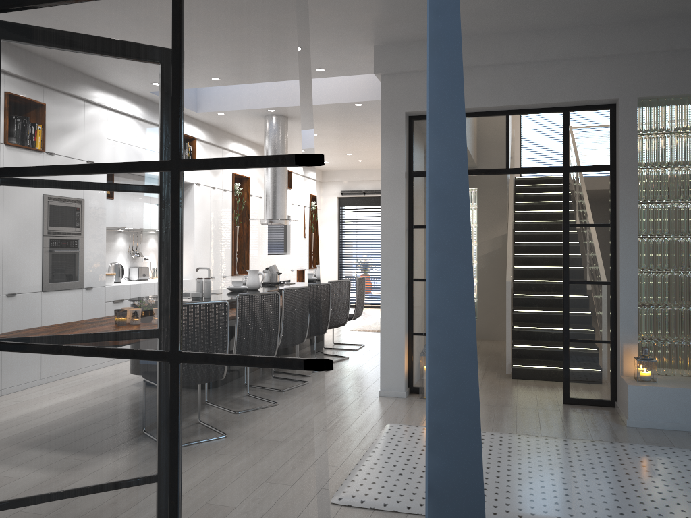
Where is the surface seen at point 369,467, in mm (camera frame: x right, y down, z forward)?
(151, 1409, 3765)

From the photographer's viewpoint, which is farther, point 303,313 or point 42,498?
point 42,498

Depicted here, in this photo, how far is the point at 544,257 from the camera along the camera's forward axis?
835cm

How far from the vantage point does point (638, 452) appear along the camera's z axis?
4.06 metres

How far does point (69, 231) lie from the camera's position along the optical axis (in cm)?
170

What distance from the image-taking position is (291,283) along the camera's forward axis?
1.51m

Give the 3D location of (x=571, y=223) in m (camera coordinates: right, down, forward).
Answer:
(2.05, -0.18, 5.43)

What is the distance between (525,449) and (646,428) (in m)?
1.26

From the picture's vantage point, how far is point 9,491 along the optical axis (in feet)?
5.74

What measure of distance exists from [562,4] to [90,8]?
162 inches

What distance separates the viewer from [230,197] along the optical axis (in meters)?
1.56

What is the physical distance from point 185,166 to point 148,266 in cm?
29

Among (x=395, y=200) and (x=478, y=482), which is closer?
(x=478, y=482)

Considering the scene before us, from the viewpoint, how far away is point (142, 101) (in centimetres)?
164

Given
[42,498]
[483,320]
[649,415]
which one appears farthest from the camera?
[483,320]

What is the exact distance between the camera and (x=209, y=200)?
1578 mm

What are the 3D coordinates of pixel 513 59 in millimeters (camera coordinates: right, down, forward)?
(1500, -1650, 5351)

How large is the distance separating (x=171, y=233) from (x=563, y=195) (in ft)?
15.0

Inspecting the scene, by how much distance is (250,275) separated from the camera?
1.54m

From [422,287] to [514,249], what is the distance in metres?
3.43

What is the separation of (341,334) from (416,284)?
4.23 meters

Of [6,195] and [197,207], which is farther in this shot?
[6,195]

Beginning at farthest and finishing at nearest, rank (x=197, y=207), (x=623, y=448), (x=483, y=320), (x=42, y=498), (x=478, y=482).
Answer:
(x=483, y=320) > (x=623, y=448) > (x=42, y=498) > (x=197, y=207) > (x=478, y=482)
